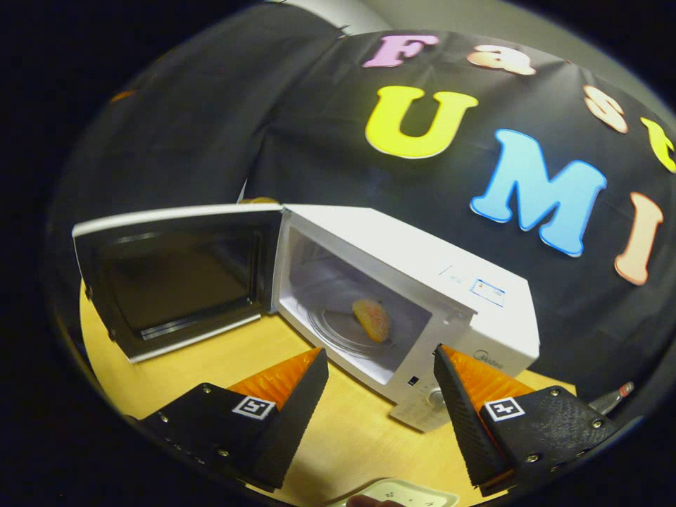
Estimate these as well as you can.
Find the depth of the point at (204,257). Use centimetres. It's 30.1 centimetres away.
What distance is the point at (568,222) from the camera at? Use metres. I'd estimate 0.336 metres.
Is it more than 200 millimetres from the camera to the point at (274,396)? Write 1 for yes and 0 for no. 0
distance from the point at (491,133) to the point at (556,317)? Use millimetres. About 613 millimetres apart.
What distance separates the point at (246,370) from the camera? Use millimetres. 294 millimetres, roughly.
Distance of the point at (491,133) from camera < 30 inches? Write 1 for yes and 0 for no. 1
